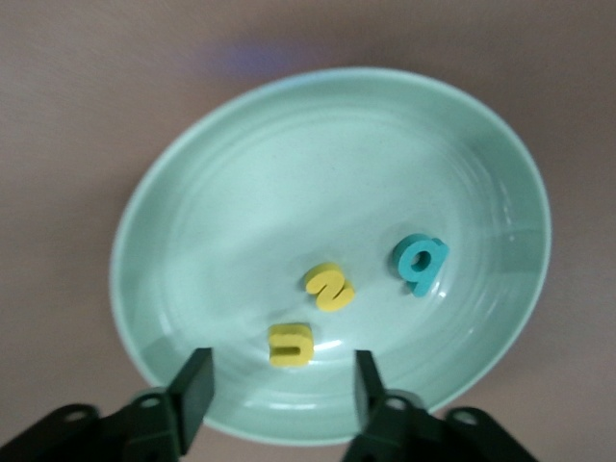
Checking the spot at [217, 442] against the green plate at [289, 154], the farther from the camera turns out to be the spot at [217, 442].
Comparing how far the spot at [147, 361] and the spot at [562, 382] are from the camera, the farther is the spot at [562, 382].
In this image, the depth of the spot at [274, 436] is roughly 20.8 cm.
Relative to the camera, the spot at [216, 138] sits at a depth of 14.2 cm.
Comparing how far the spot at [532, 349] and the spot at [390, 38] are from the camera, the nearer is the spot at [390, 38].
As the crow flies, the green plate at [289, 154] to the spot at [562, 382] is 25.3 cm.
The distance of the spot at [532, 349] from the spot at [216, 138] is about 23.5 cm.
